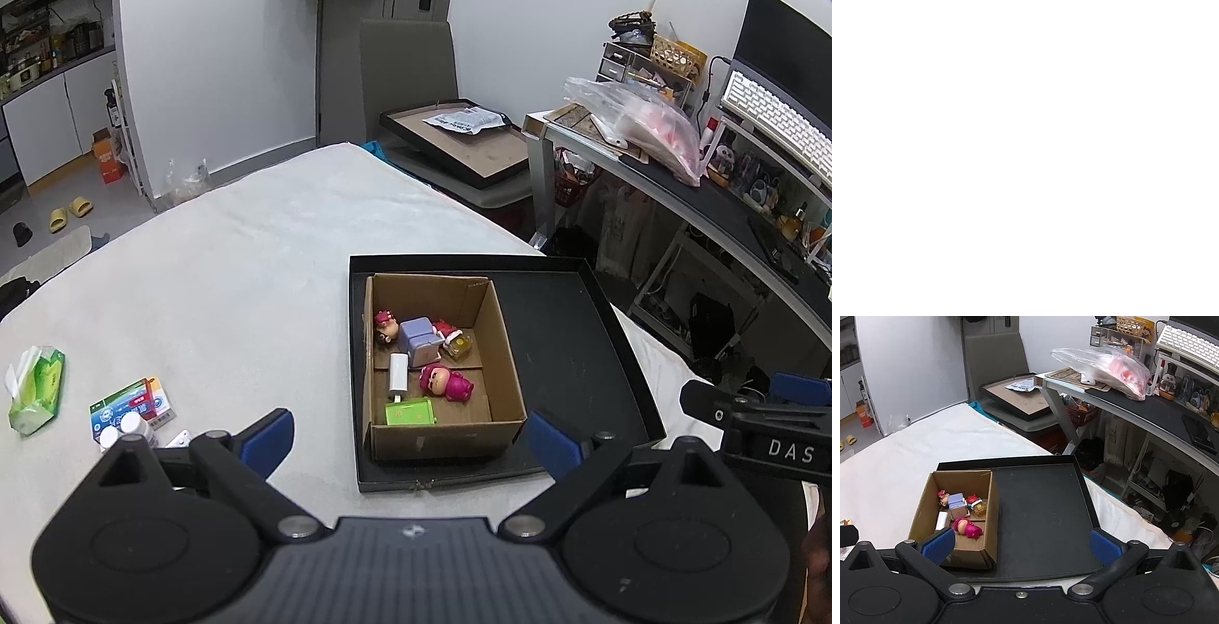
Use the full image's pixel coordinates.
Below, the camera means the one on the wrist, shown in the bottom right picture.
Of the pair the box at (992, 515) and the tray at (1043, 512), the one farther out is the tray.
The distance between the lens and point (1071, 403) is 81 cm.
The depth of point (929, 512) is 42 cm.
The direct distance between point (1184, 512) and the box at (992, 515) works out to 76 cm.
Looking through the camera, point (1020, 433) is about 83 cm away.
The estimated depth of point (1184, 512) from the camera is 67 cm.
